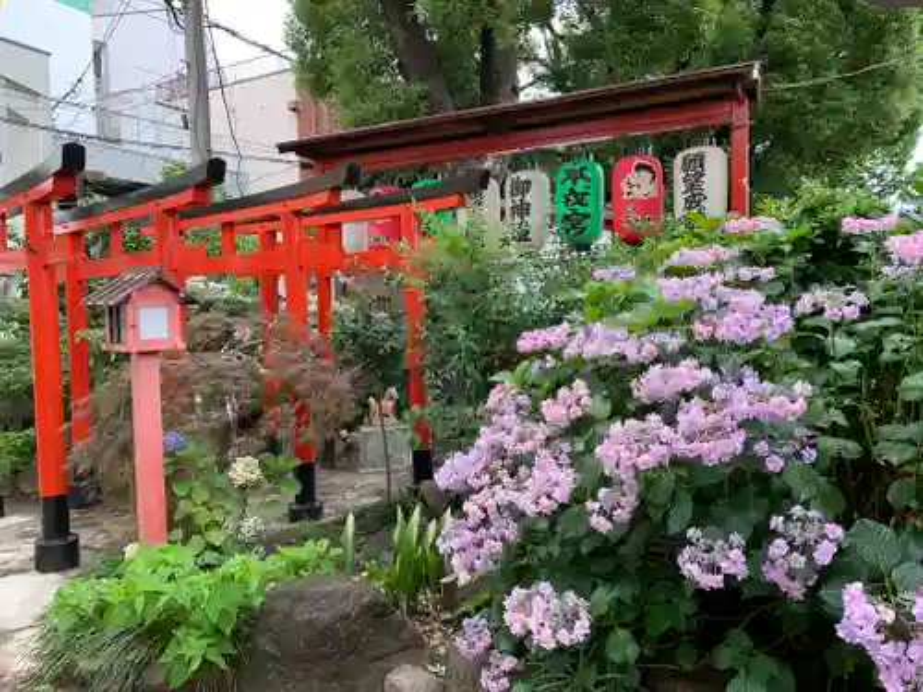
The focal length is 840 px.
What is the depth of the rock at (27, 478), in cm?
866.4
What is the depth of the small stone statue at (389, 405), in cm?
678.9
